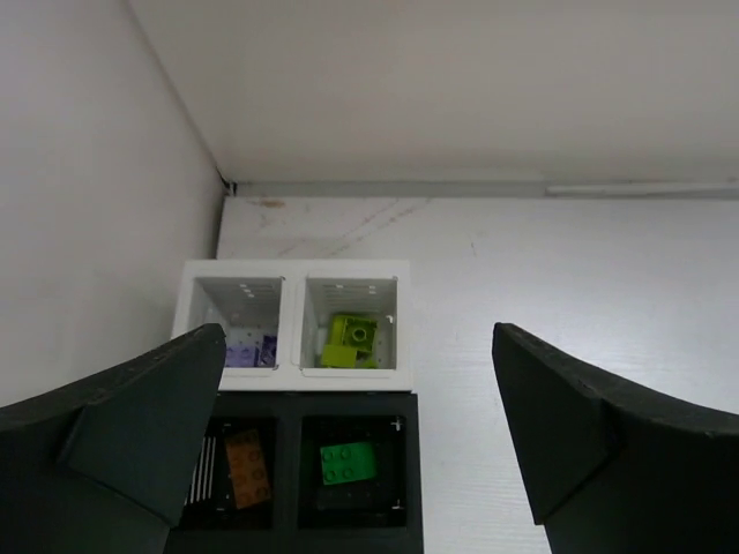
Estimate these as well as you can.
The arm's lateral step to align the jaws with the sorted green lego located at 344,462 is 1.9 centimetres left.
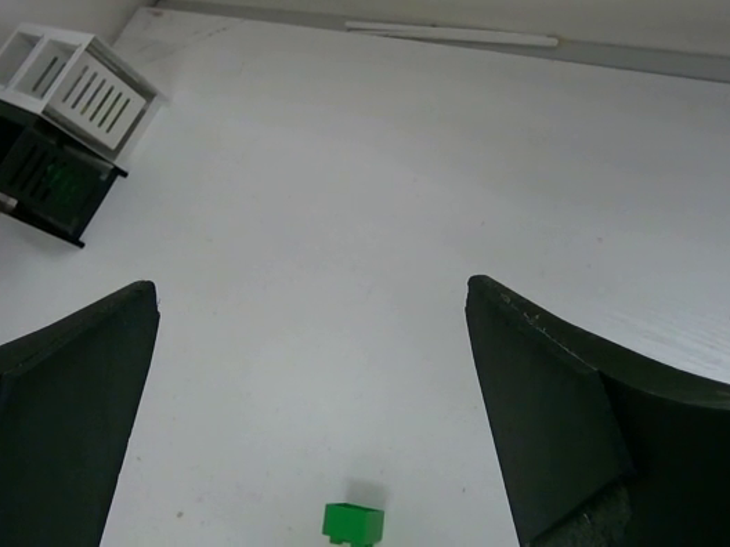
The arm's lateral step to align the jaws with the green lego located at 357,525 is 2.3 centimetres right.
